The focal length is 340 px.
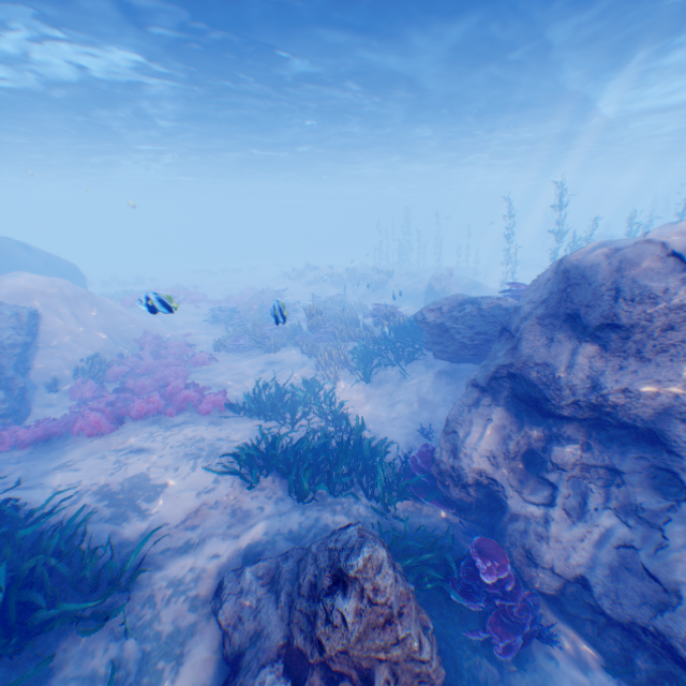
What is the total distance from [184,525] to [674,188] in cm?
11195

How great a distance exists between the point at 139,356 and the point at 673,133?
43.6 metres

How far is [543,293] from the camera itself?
685 cm

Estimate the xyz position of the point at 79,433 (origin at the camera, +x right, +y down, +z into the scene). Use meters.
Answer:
(-7.11, 2.45, 9.27)

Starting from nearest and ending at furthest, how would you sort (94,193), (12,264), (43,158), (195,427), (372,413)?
(195,427)
(372,413)
(12,264)
(43,158)
(94,193)

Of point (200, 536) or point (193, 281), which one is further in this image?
point (193, 281)

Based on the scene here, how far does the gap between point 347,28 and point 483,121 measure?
627 inches

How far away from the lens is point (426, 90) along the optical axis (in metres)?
18.6

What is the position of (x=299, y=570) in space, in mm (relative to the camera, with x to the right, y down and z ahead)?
(-595, 3123, 4703)

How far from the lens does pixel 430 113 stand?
2236cm

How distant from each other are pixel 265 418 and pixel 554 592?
8233 mm

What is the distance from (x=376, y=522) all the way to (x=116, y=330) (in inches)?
616

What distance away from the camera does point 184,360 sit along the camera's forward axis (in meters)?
15.7

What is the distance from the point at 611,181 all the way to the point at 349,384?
2985 inches

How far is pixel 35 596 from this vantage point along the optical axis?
4645mm

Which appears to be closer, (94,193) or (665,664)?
(665,664)

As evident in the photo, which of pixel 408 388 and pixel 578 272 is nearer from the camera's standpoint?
pixel 578 272

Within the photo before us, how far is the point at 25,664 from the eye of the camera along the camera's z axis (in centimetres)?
430

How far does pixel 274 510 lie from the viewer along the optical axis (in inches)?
276

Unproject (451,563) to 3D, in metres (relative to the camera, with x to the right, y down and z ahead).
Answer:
(1.84, 3.73, 5.81)

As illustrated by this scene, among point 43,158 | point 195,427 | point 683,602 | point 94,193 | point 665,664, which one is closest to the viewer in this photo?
point 683,602

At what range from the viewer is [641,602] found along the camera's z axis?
4.91 m

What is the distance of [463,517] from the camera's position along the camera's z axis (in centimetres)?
746
